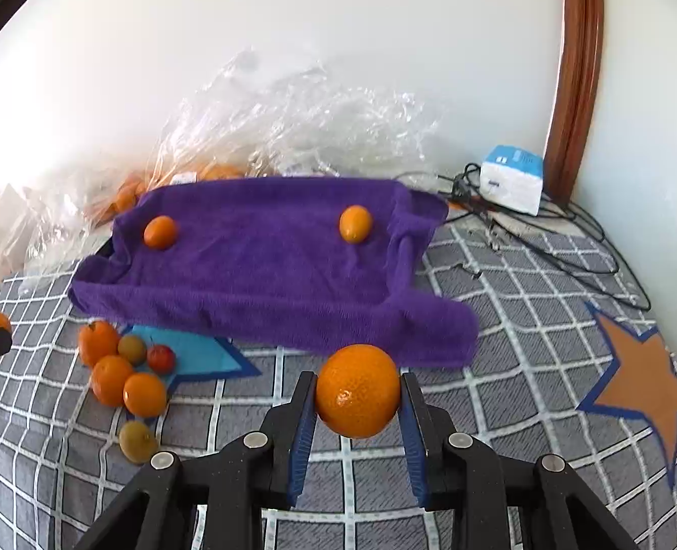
Prompt: Can you tell me whether the point at x=512, y=277 or the point at x=286, y=391 is closer to the camera? Reply in plain English.
Response: The closer one is the point at x=286, y=391.

Prompt: When you look at this photo, can you tell me which of the two, the point at x=411, y=122 or the point at x=216, y=271, is positioned farther away from the camera that took it? Reply in plain English.
Response: The point at x=411, y=122 is more distant.

Prompt: Under 0.08 m from the camera, the point at x=516, y=343? (yes/no)
Response: No

